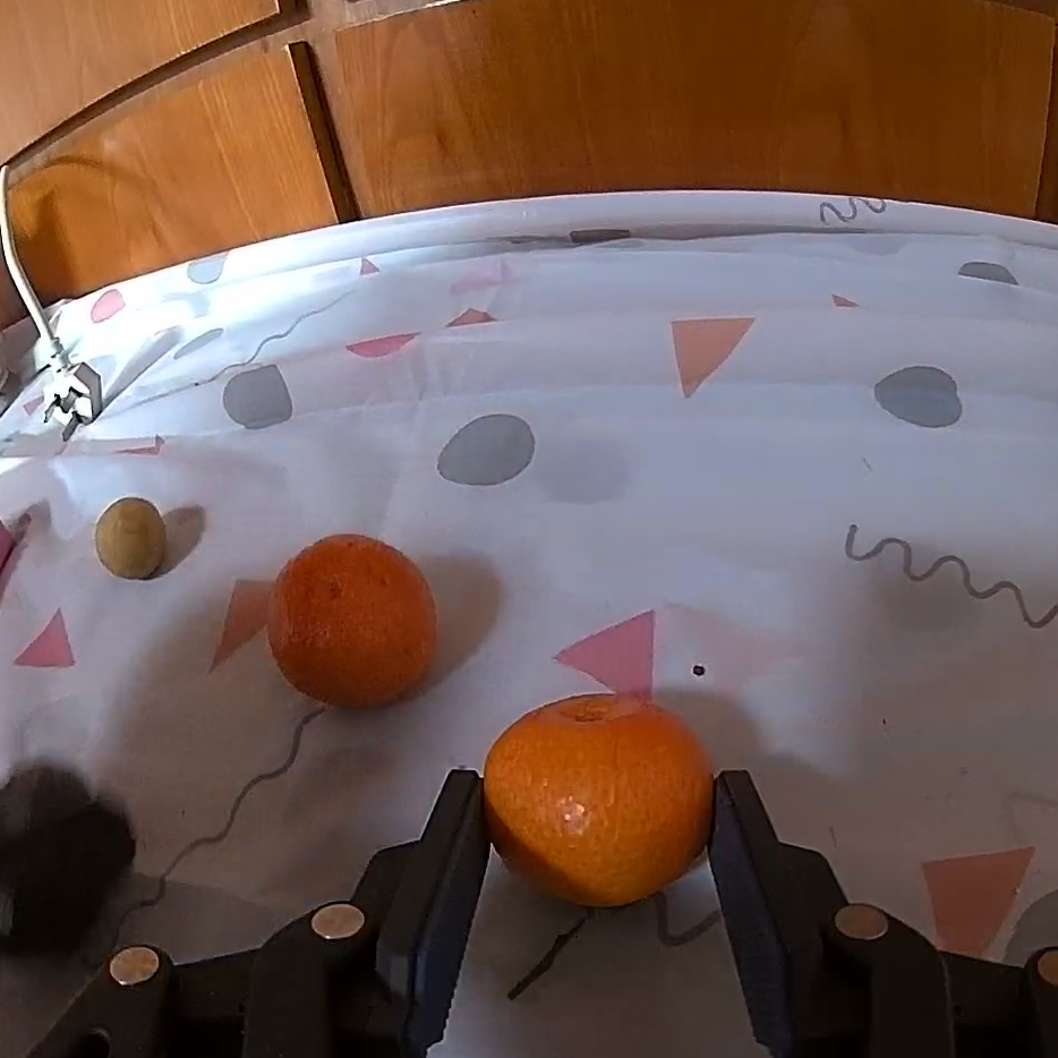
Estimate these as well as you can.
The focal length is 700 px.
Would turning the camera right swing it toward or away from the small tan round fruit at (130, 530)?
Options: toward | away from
away from
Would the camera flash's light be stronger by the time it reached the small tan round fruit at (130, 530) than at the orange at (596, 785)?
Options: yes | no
no
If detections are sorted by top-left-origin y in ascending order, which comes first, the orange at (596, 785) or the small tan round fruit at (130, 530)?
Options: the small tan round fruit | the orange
the small tan round fruit
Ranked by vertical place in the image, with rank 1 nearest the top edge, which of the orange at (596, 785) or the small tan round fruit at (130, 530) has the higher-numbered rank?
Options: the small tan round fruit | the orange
the orange
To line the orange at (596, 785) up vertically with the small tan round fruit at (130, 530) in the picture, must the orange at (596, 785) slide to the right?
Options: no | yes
no
